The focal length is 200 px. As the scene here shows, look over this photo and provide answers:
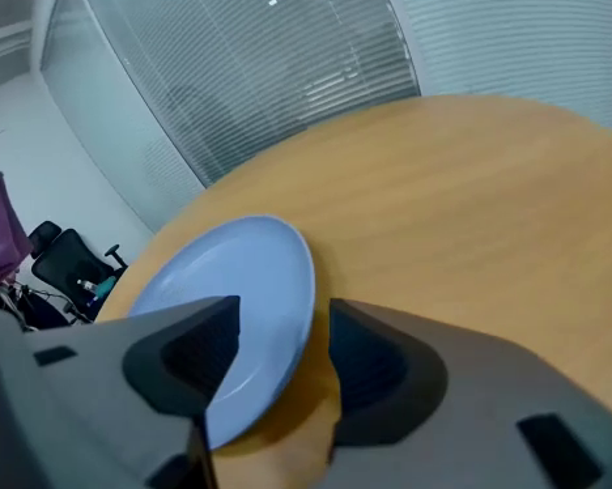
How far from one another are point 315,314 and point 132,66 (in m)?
1.225

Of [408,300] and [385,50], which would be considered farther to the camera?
[385,50]

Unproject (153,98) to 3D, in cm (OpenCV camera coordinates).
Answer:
(-72.7, -66.9, 61.4)

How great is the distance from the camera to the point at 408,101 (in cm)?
39.2

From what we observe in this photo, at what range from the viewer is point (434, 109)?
0.991ft

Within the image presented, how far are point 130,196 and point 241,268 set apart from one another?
1.795 meters

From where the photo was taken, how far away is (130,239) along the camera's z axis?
59.01 inches

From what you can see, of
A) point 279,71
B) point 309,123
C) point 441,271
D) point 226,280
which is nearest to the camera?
point 441,271

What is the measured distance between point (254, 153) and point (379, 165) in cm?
68.9

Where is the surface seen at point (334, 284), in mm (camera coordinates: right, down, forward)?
(23, 33, 164)

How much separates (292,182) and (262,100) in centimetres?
50.7

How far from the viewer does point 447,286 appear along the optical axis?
0.123 meters

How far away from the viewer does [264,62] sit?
0.483 m

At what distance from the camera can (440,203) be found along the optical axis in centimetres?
16.7

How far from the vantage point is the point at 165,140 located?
78.0 centimetres

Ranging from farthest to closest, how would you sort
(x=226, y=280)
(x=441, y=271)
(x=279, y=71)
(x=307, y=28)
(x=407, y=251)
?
(x=279, y=71), (x=307, y=28), (x=226, y=280), (x=407, y=251), (x=441, y=271)

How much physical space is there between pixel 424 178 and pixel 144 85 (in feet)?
3.832

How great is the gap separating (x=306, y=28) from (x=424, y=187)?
0.633 meters

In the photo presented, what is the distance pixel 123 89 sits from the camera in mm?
561

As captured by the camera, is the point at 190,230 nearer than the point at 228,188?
Yes

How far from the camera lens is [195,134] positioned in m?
0.747

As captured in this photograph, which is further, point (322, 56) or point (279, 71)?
point (279, 71)

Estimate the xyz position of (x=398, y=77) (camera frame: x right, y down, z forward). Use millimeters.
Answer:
(311, -508, 464)
